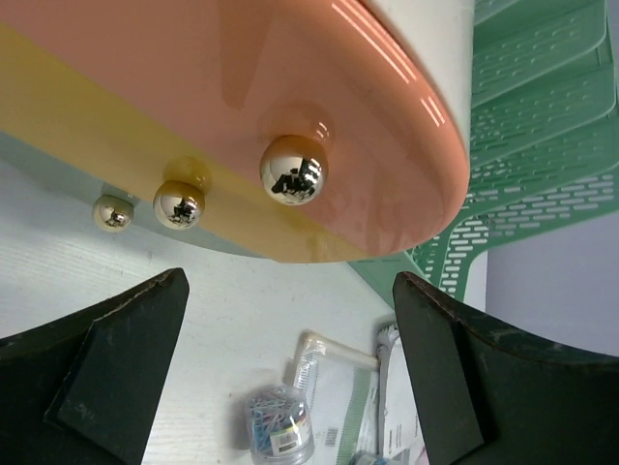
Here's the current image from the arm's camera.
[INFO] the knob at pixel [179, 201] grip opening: 0.9 inches.
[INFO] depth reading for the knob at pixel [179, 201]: 6.6 inches.
